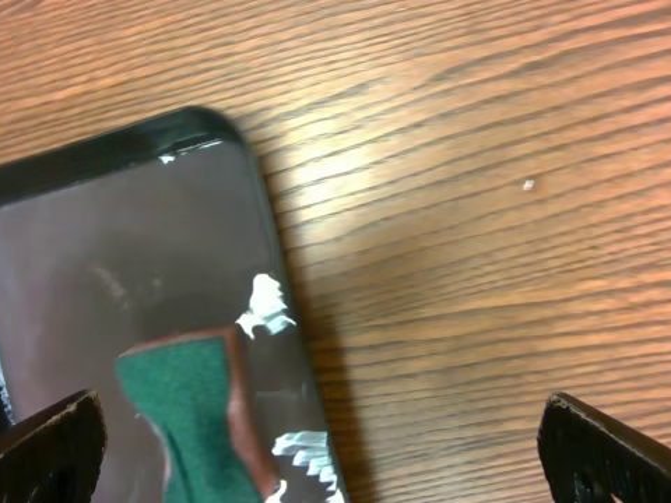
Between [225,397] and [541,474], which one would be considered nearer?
[225,397]

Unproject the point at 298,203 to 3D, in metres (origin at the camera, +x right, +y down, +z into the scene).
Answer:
(-0.019, -0.025, 0.231)

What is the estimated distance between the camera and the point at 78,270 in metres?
0.237

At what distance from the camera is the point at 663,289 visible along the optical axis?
8.93 inches

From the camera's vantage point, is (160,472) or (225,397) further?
(160,472)

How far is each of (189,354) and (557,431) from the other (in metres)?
0.165

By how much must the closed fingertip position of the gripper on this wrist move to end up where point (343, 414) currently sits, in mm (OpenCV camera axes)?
(7, 52, 146)

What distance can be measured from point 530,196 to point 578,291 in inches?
2.10

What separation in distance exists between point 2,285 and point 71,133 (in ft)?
0.301

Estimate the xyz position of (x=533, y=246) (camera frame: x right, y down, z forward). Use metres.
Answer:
(0.098, -0.002, 0.228)

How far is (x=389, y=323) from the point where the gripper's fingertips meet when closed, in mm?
144

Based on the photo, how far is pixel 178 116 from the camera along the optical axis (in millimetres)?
191

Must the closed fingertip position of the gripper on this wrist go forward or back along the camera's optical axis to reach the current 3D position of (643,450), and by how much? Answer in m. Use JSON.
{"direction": "back", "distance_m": 0.026}

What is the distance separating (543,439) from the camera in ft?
0.316

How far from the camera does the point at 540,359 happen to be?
0.233m

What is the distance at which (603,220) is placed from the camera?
225mm

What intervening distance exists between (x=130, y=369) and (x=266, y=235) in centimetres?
9.2

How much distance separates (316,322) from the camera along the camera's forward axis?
0.237 m

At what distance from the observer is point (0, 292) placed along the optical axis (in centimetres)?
23.9

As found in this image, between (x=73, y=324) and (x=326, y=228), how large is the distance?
147 millimetres

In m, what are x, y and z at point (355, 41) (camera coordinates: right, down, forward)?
(0.010, -0.104, 0.222)

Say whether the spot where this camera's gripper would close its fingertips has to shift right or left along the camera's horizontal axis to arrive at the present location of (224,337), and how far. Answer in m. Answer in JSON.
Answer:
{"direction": "left", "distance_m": 0.050}

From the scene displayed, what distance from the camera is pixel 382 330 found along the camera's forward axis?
9.27 inches

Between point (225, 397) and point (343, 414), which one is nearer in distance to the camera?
point (225, 397)

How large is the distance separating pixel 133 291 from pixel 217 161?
0.270 feet
